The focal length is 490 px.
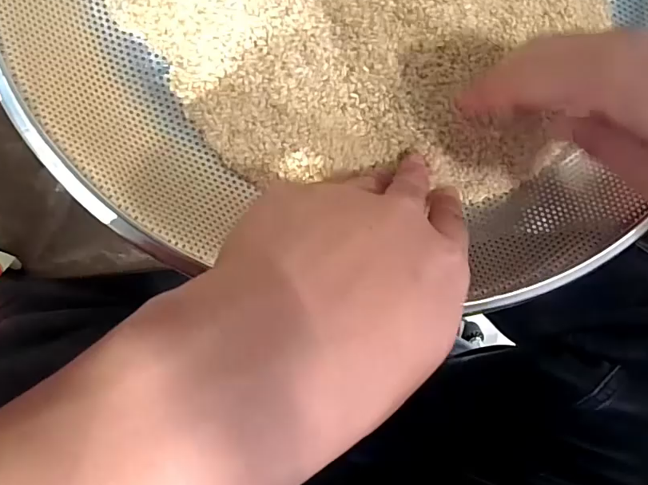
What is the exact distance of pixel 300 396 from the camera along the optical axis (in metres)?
0.112

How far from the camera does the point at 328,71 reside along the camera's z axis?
25.8 centimetres

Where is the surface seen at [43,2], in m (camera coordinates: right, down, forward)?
(-0.131, -0.117, 0.184)

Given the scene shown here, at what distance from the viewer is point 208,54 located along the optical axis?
236 millimetres

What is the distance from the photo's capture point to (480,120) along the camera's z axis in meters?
0.251

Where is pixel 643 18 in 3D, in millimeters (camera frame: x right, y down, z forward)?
(195, -140, 229)

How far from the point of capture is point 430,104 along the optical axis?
255 mm

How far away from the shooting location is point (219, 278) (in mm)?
128

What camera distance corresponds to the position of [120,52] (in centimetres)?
23.0

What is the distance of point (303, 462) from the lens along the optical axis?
11.3cm

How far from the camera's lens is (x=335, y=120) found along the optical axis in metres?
0.263
